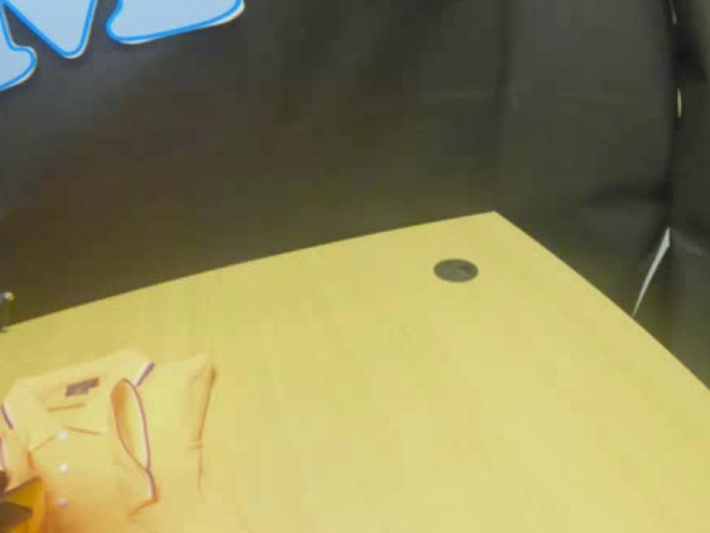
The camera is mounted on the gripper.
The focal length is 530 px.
For this photo, is pixel (636,74) or pixel (625,348) closer to the camera?
pixel (625,348)
For this photo, is the shirt at (105,414) or pixel (279,305) closer to the camera?
the shirt at (105,414)
For this photo, is pixel (409,145) or pixel (651,493) closer to the camera?
pixel (651,493)
From where this photo was taken, how far away is pixel (535,163)? A rough figure will do.
roughly 27 inches
distance from camera to pixel (641,306)? A rough figure will do.
roughly 28 inches
Distance, the shirt at (105,414) to pixel (636,74)? A rough figure will do.
roughly 31 inches
What's the 3D distance pixel (535,163) to pixel (651,493)? A rough figure will do.
roughly 21 inches
Judging from the image, how far is pixel (409,145) from pixel (625,348)? A rough figure will do.
roughly 16 inches
